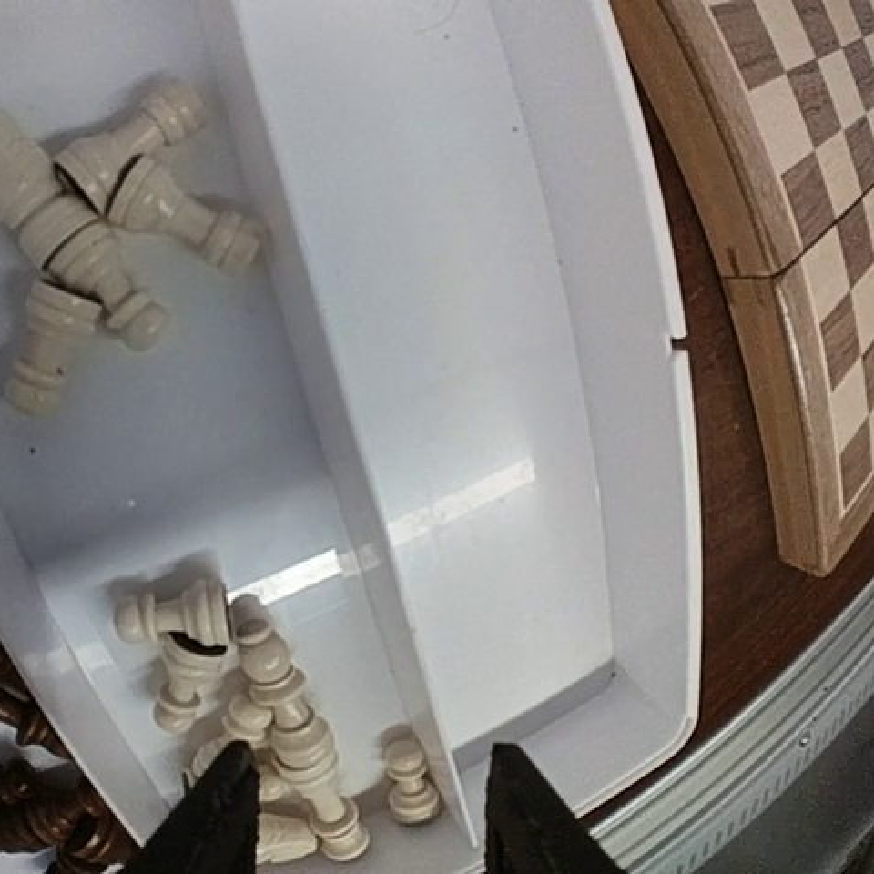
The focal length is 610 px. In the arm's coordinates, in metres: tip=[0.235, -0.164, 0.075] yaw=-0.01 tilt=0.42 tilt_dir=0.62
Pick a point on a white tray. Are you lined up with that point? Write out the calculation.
White tray: pixel (417, 428)
Going straight down, the gripper lands at: (289, 616)
Offset right in the picture: about 0.034 m
Offset up in the picture: about 0.047 m
Picture right, in the arm's axes = (cos(yaw), sin(yaw)) = (cos(-0.01), sin(-0.01)) = (1.000, -0.010)
Picture up, in the arm's axes = (-sin(yaw), cos(yaw)) = (0.010, 1.000)
Move = offset right * picture right + offset up * picture up = 0.034 * (1.000, -0.010) + 0.047 * (0.010, 1.000) = (0.034, 0.047) m
Goal = tip + move = (0.235, -0.164) + (0.034, 0.047) = (0.269, -0.117) m
Distance to move = sqrt(0.034^2 + 0.047^2) = 0.058 m
Lined up (within 0.02 m)? 0.058 >= 0.02, so no
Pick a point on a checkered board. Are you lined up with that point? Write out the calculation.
Checkered board: pixel (794, 104)
Going straight down, the gripper lands at: (289, 616)
Offset right in the picture: about 0.169 m
Offset up in the picture: about 0.163 m
Picture right, in the arm's axes = (cos(yaw), sin(yaw)) = (cos(-0.01), sin(-0.01)) = (1.000, -0.010)
Picture up, in the arm's axes = (-sin(yaw), cos(yaw)) = (0.010, 1.000)
Move = offset right * picture right + offset up * picture up = 0.169 * (1.000, -0.010) + 0.163 * (0.010, 1.000) = (0.171, 0.161) m
Goal = tip + move = (0.235, -0.164) + (0.171, 0.161) = (0.406, -0.003) m
Distance to move = sqrt(0.171^2 + 0.161^2) = 0.235 m
Lined up (within 0.02 m)? 0.235 >= 0.02, so no
